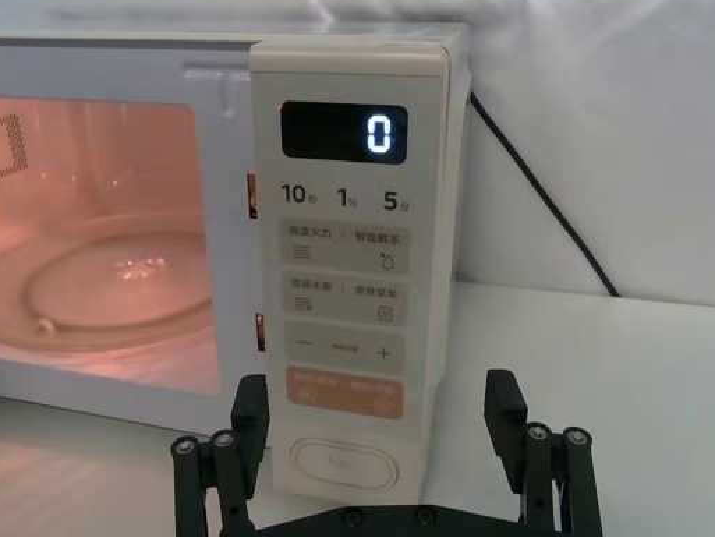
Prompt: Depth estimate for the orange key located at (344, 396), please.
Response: 26.8 centimetres

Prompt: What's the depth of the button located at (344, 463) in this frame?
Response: 28.4 centimetres

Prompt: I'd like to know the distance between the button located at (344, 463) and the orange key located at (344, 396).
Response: 4.3 centimetres

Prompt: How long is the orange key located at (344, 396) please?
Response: 5.8 centimetres

